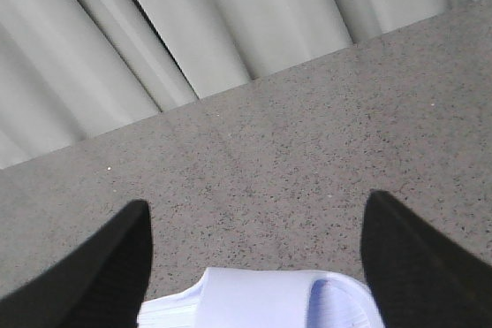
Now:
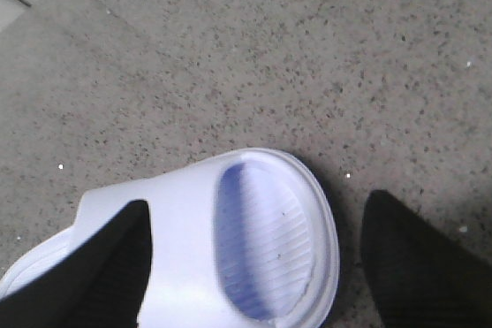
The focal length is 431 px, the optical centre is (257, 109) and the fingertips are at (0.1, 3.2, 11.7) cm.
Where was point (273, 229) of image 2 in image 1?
out of view
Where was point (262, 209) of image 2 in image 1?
[336, 318]
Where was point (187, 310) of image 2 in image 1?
out of view
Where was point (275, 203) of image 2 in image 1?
[347, 316]
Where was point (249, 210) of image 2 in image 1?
[325, 317]
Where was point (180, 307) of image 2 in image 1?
out of view
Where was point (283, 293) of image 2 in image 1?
out of view
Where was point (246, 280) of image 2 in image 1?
out of view
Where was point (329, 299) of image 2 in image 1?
out of view
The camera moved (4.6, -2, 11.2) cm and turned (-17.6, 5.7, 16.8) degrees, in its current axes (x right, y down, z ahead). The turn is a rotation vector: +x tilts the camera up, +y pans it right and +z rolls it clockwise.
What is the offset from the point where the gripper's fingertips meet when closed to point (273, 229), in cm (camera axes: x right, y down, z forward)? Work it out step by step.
Match in image 1: out of view, so can't triangulate
Estimated depth ~ 20.5 cm
Right of the camera = (x - centre x) * depth / focal length = (273 - 257) * 20.5 / 431 = 0.8 cm
Down from the camera = (y - centre y) * depth / focal length = (229 - 109) * 20.5 / 431 = 5.7 cm
Offset = (right, down, depth) - fingertips = (0.8, 5.7, 20.5) - (0.1, 3.2, 11.7) = (0.7, 2.5, 8.8) cm
Would the fingertips close on that exact spot? no
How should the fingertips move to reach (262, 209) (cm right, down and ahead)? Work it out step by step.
Match in image 1: (336, 318)
Lens distortion: small
Without the rotation = (336, 318) rotated by (17.6, -5.7, -16.8) degrees = (321, 149)
Parallax in y = 149 - 209 = -60 px
Pixels from centre = 149 - 109 = 40 px
Depth = (focal length * move down - pixels from centre * move ahead) / parallax = (431 * (-2) - 40 * 11.2) / (-60) = (-862 - 448) / (-60) = -1310 / (-60) = 21.8 cm
Right of the camera = (x - centre x) * depth / focal length = (262 - 257) * 21.8 / 431 = 0.3 cm
Down from the camera = (y - centre y) * depth / focal length = (209 - 109) * 21.8 / 431 = 5.1 cm
Offset = (right, down, depth) - fingertips = (0.3, 5.1, 21.8) - (0.1, 3.2, 11.7) = (0.2, 1.9, 10.1) cm
Would the fingertips close on that exact spot? no
